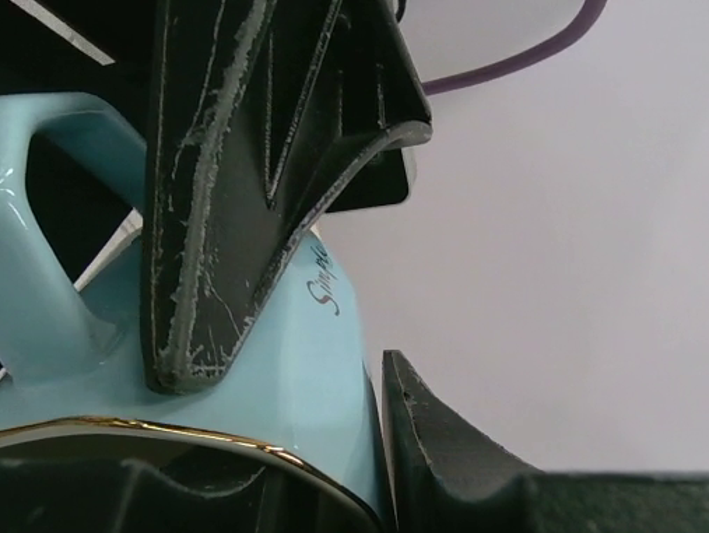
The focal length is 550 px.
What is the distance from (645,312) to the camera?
634 millimetres

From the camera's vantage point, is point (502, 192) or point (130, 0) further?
point (502, 192)

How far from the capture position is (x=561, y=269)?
671mm

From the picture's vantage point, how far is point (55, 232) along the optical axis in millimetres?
112

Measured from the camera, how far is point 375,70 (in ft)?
0.450

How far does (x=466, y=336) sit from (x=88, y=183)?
603 millimetres

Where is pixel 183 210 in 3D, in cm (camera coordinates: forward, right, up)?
(7.3, -2.2, 0.7)

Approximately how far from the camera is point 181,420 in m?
0.074

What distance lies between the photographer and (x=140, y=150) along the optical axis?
12.0cm

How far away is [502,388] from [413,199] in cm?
27.2

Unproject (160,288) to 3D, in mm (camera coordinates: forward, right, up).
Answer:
(72, -25, -3)

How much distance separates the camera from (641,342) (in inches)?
24.69

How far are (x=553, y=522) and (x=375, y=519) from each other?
56mm

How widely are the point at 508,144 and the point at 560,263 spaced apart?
174 millimetres

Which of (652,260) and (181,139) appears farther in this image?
(652,260)

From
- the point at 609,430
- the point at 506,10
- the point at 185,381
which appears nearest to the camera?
the point at 185,381

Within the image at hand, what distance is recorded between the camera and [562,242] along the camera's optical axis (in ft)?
2.227
